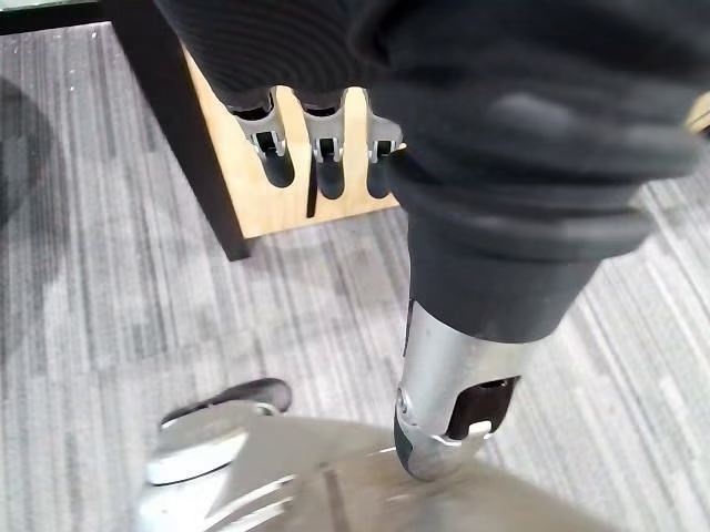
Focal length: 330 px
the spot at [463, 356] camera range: 8.4 cm
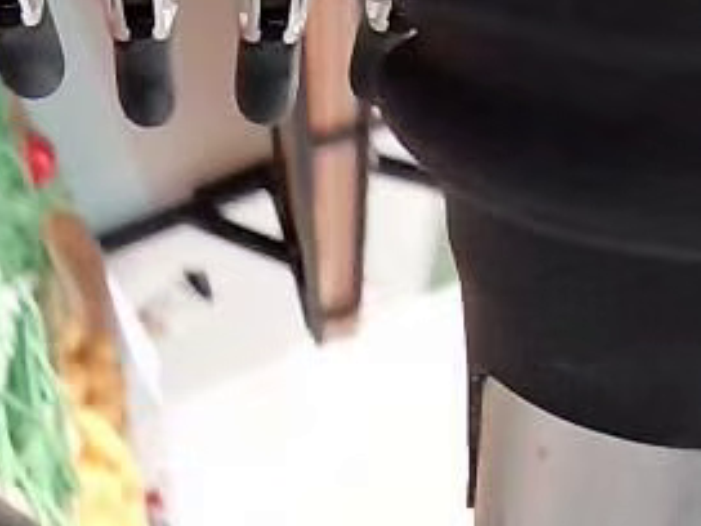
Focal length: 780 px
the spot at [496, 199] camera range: 7.7 cm
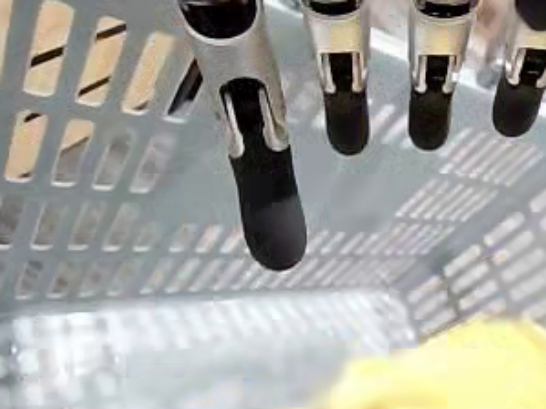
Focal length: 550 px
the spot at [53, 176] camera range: 26.3 cm
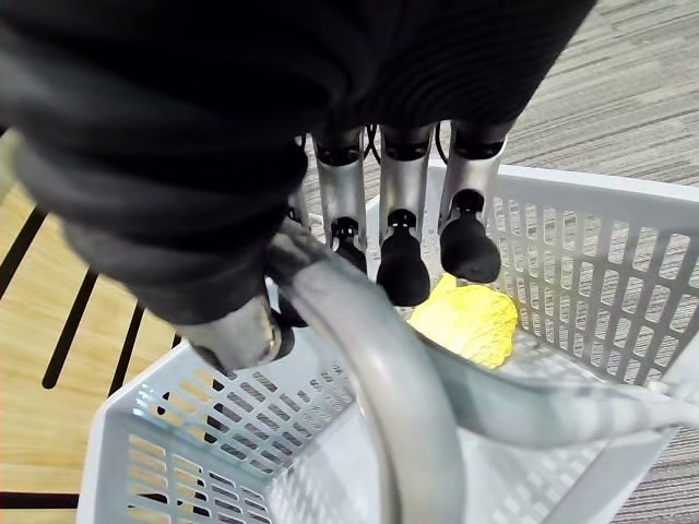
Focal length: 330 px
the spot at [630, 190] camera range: 19.6 cm
